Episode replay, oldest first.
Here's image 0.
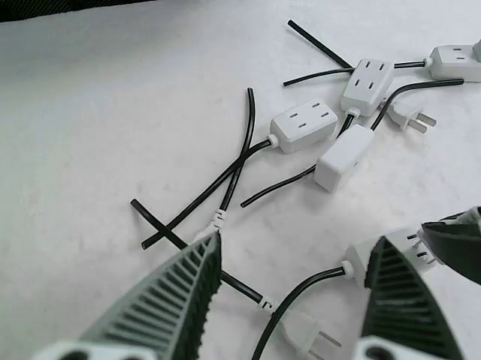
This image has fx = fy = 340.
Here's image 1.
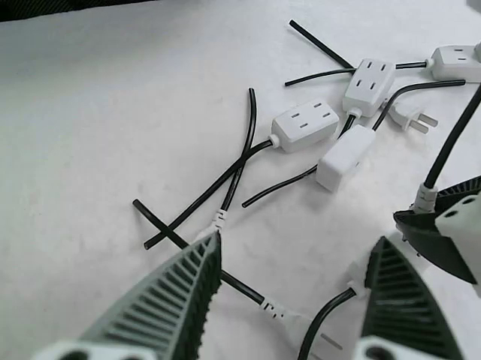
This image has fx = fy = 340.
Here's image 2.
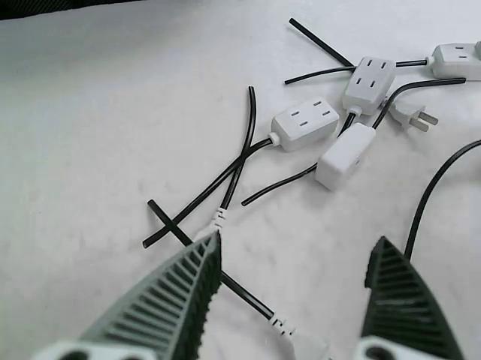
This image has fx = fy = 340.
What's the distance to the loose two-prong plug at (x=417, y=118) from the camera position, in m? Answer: 0.249
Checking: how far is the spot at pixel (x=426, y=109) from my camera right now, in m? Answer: 0.253
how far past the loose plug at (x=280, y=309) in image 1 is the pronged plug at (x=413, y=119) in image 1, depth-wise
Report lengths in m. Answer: 0.062
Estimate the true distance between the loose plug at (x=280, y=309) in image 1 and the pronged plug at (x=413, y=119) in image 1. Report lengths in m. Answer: 0.167
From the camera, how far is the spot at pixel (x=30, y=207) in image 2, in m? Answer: 0.228
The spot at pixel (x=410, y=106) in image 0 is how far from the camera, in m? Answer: 0.252
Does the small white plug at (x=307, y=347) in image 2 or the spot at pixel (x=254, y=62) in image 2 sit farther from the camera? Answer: spot at pixel (x=254, y=62) in image 2
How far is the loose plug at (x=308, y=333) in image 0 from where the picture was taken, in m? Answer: 0.186
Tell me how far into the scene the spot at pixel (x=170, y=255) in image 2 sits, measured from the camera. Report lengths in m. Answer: 0.215
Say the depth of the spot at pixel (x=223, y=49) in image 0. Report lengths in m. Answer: 0.313
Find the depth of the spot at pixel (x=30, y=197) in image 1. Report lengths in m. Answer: 0.234
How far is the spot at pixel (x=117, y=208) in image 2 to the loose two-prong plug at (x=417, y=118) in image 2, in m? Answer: 0.221
